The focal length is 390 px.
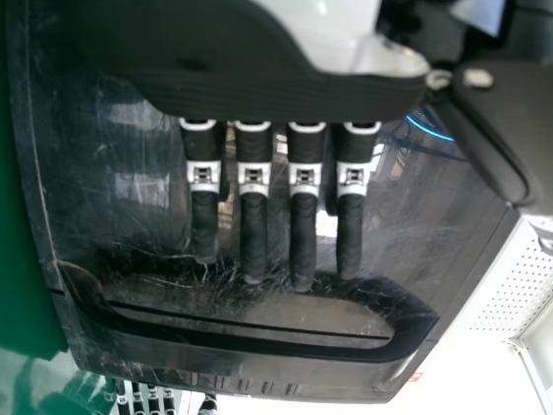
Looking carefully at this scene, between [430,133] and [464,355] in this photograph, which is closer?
[430,133]

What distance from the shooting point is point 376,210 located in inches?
7.17

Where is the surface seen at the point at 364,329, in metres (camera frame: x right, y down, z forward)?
(0.054, 0.076, 0.228)

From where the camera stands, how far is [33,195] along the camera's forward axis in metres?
0.173

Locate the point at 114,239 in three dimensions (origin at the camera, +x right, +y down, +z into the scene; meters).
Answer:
(-0.083, 0.017, 0.188)

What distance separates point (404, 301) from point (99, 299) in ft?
0.560

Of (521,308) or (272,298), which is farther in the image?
(521,308)

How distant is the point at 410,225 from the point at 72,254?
180mm

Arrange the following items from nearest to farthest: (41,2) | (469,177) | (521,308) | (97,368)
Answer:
1. (41,2)
2. (469,177)
3. (97,368)
4. (521,308)

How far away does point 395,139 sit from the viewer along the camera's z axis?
0.162 meters

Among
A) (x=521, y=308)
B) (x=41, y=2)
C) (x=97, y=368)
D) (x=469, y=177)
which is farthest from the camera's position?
(x=521, y=308)

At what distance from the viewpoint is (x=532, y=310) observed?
2.673ft

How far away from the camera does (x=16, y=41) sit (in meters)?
0.132

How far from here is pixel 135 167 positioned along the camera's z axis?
0.167m

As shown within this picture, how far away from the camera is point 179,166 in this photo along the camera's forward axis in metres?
0.168

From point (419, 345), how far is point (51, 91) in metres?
0.231

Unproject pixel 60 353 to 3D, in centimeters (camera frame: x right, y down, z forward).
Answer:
(-16.4, 11.2, 25.4)

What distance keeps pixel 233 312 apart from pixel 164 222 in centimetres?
6.9

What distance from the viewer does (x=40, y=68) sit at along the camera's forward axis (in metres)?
0.139

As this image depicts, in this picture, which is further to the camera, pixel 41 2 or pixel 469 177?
pixel 469 177

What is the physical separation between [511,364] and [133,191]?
110.1cm

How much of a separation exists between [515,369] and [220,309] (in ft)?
3.415

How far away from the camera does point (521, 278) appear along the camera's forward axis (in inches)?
29.48
